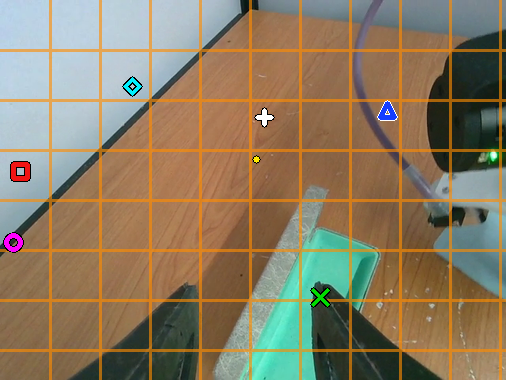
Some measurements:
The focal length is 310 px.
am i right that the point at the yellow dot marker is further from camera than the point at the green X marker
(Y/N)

Y.

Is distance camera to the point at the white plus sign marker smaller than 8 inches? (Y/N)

N.

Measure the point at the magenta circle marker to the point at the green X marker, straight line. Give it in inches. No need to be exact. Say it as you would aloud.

Seventeen inches.

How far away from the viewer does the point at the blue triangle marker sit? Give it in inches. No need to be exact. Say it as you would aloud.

Seventeen inches.

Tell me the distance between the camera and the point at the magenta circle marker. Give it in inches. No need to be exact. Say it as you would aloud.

Fifteen inches.

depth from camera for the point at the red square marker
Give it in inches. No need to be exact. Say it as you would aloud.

Fourteen inches.

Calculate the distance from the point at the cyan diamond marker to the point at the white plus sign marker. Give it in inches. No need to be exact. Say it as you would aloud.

Eight inches.

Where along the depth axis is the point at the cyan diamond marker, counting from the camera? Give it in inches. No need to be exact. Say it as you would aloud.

Nineteen inches.

